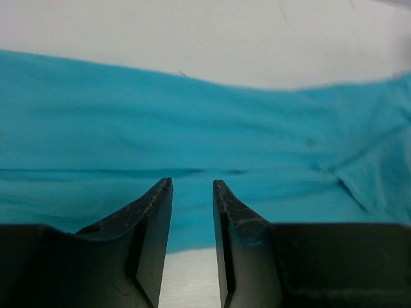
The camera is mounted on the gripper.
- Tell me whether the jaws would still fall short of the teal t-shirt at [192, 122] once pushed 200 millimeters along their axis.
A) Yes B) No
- B
